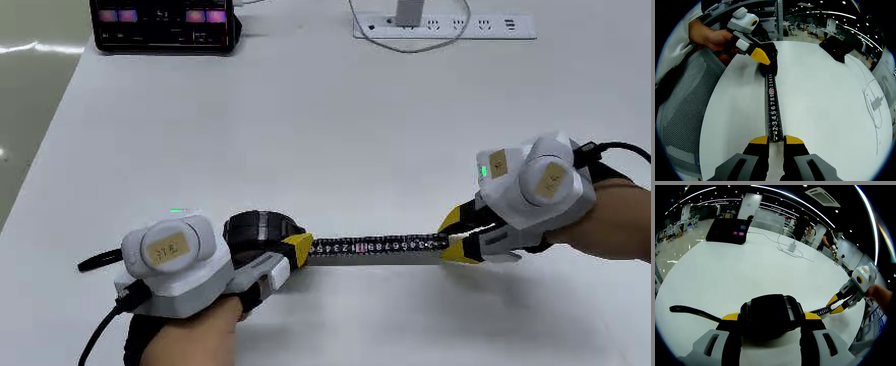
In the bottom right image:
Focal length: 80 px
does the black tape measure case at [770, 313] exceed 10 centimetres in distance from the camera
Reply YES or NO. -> NO.
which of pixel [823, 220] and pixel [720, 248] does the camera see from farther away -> Pixel [823, 220].
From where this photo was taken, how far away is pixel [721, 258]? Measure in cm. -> ~23.6 centimetres.
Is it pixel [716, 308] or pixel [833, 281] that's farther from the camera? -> Pixel [833, 281].
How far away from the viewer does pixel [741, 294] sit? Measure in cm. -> ~17.1 centimetres.
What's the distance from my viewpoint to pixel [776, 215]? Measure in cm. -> ~90.5 centimetres.
